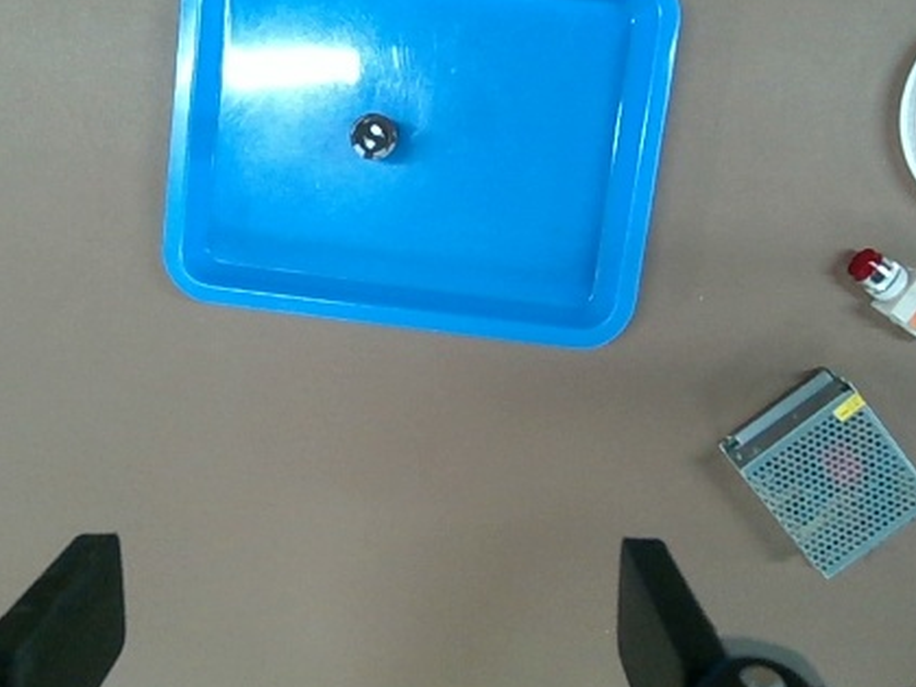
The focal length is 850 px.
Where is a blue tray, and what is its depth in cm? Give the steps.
Position in the image: (515, 66)
Opposite edges: (174, 101), (657, 160)
Apparent size = sqrt((657 - 174)^2 + (160 - 101)^2) = 487 px
Actual size: about 33.3 cm
Distance = focal length * actual size / apparent size = 850 * 33.3 / 487 = 58.1 cm
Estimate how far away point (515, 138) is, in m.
0.601
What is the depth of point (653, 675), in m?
0.127
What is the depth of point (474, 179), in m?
0.605
